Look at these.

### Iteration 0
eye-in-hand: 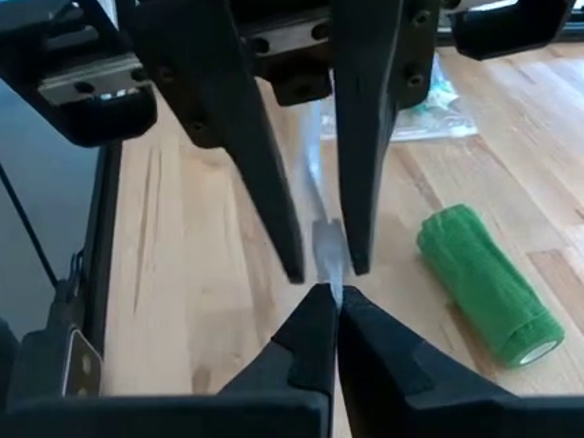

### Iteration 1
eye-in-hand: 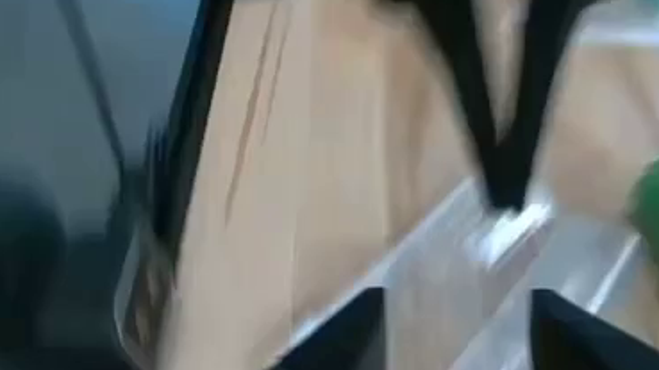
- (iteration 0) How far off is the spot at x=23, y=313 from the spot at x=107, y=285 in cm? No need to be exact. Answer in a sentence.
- The estimated distance from the spot at x=23, y=313 to the spot at x=107, y=285 is 100 cm.
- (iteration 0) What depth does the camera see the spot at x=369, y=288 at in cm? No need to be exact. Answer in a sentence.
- The spot at x=369, y=288 is at a depth of 32 cm.
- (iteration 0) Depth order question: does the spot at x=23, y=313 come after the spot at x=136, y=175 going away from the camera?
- yes
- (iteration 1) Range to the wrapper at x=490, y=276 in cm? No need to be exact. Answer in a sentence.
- The estimated depth of the wrapper at x=490, y=276 from the camera is 27 cm.
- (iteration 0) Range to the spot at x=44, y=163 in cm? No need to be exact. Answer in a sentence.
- The spot at x=44, y=163 has a depth from the camera of 151 cm.
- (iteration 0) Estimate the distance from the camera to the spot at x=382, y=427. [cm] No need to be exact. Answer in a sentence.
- The estimated depth of the spot at x=382, y=427 from the camera is 7 cm.
